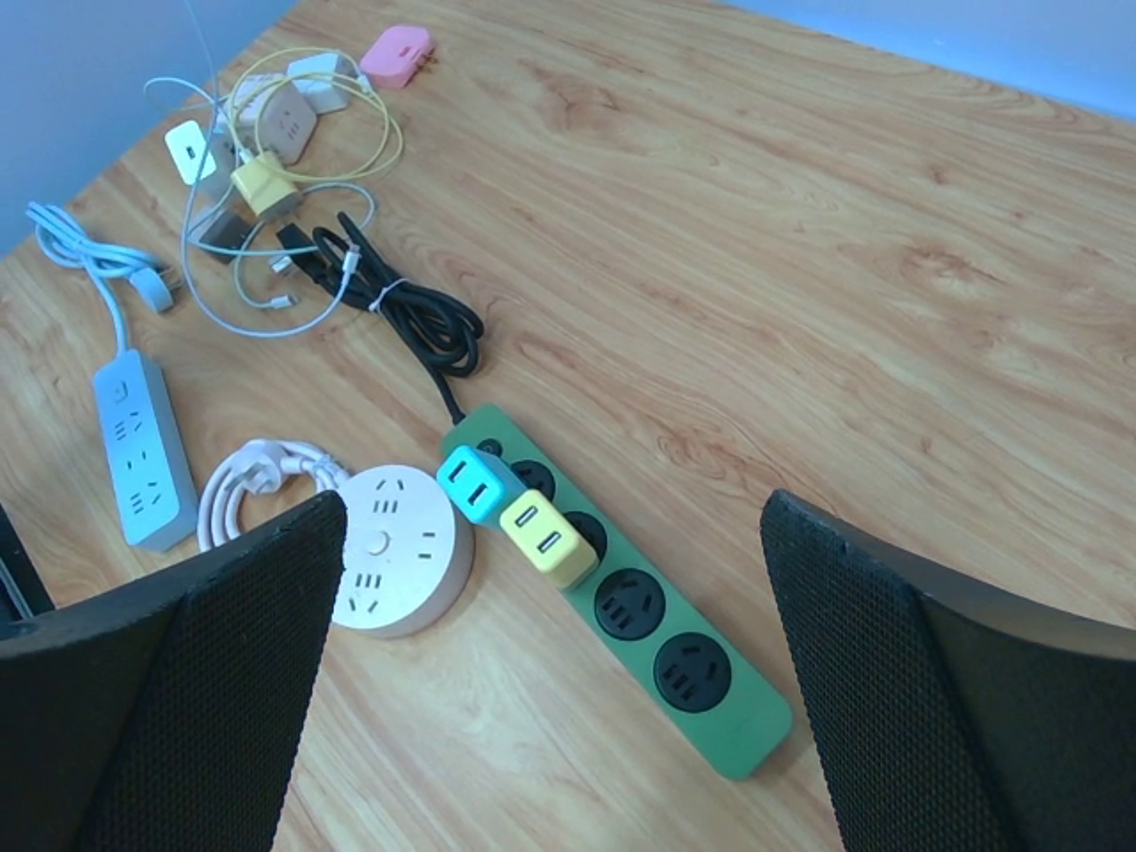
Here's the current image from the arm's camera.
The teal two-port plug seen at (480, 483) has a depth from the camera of 35 cm.
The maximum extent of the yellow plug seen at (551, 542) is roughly 5 cm.
